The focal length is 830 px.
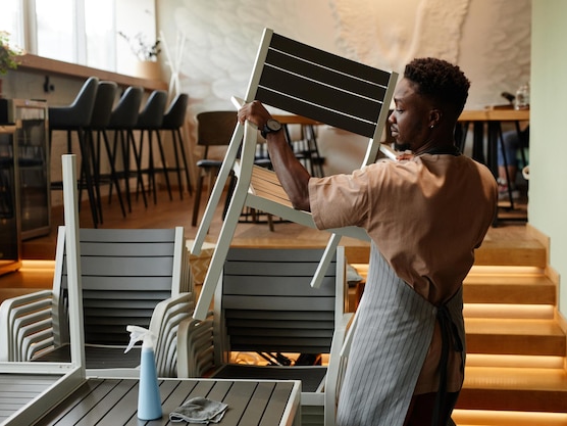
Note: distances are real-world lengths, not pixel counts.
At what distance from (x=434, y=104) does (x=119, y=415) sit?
971 mm

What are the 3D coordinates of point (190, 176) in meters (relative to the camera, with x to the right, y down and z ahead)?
(-1.03, -0.41, 9.14)

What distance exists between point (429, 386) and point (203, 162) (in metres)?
3.79

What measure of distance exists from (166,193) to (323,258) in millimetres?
6111

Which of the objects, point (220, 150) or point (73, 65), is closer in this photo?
point (73, 65)

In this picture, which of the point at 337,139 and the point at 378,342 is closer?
the point at 378,342

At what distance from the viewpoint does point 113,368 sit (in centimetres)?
286

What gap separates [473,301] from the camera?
4.48 metres

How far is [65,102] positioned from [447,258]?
20.1ft

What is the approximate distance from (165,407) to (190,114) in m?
7.54

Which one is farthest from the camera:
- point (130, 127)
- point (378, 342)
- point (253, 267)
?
point (130, 127)

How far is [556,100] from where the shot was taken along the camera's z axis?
4.44m

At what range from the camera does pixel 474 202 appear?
5.92 feet

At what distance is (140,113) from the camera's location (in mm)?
7236

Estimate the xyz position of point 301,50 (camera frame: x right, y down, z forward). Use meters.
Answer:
(0.06, -0.50, 2.55)

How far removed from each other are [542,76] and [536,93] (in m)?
0.19

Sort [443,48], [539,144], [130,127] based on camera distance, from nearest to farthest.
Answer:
[539,144]
[130,127]
[443,48]

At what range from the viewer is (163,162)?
7595mm

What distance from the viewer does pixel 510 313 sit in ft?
14.6

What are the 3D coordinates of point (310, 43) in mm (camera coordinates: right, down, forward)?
(290, -1819, 8890)

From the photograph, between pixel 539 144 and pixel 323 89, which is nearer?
pixel 323 89

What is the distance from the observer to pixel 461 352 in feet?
6.30

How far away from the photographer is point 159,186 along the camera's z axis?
9.38m
